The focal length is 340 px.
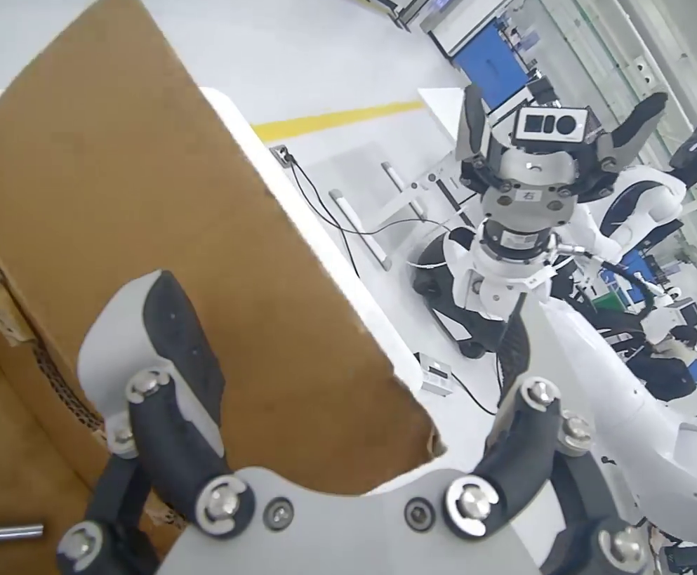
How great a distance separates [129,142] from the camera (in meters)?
0.130

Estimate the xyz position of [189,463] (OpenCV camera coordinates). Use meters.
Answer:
(-0.033, 0.036, 0.068)

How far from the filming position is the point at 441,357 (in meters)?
1.766

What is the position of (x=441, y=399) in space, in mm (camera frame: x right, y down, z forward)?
(454, 542, 1631)

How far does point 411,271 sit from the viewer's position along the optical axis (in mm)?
1916

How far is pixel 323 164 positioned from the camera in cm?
186.5

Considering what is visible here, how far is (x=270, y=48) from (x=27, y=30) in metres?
1.340

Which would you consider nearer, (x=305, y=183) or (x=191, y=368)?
(x=191, y=368)

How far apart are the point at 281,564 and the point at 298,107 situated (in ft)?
7.268

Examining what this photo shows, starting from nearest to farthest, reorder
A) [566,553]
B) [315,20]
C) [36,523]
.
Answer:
[566,553]
[36,523]
[315,20]

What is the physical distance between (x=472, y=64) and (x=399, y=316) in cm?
498.7

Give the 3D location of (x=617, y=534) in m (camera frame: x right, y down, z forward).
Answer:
(0.053, 0.049, 0.062)

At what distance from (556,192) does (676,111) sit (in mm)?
6856

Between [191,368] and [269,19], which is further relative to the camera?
[269,19]

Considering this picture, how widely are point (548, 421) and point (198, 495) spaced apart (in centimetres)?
7.8

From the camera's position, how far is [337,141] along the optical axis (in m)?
2.083

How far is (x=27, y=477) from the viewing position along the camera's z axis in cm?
22.2

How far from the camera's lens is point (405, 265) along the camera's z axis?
1902 millimetres

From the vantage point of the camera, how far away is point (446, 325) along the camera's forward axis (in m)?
1.898

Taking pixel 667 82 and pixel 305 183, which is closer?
pixel 305 183

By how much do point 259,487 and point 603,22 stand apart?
7072 millimetres

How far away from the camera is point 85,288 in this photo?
138 millimetres

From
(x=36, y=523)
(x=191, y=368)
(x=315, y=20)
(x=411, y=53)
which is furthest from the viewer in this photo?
(x=411, y=53)
